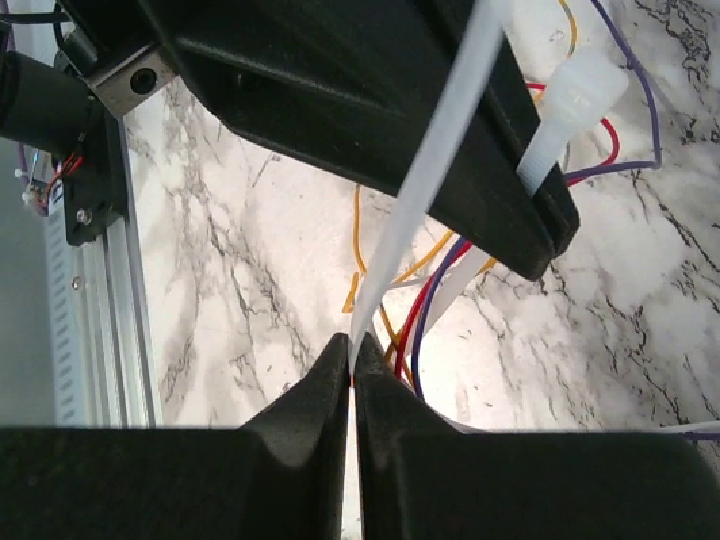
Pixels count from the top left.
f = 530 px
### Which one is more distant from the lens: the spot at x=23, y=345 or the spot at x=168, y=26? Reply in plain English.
In terms of distance to the camera, between the spot at x=23, y=345 and the spot at x=168, y=26 the larger belongs to the spot at x=23, y=345.

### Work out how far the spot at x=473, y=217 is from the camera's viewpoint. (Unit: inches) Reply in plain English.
From where the picture was taken, the spot at x=473, y=217 is about 3.7 inches away.

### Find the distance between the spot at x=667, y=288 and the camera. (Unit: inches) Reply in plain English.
The spot at x=667, y=288 sits 6.7 inches from the camera.

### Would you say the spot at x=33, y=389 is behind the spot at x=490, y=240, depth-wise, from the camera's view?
Yep

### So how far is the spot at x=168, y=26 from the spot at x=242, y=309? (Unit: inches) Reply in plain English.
distance from the spot at x=168, y=26 to the spot at x=242, y=309 is roughly 7.9 inches

